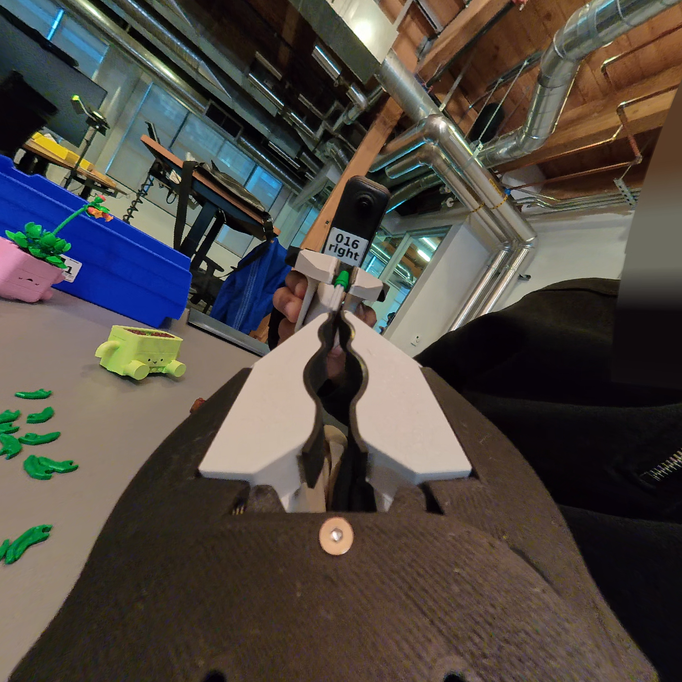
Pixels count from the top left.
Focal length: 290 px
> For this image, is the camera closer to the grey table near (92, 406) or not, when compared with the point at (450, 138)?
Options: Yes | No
Yes
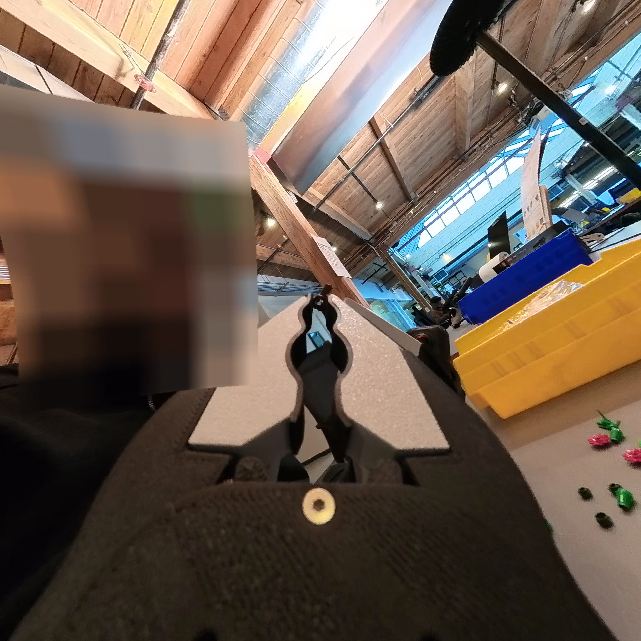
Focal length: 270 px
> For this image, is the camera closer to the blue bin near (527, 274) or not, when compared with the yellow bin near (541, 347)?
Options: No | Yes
No
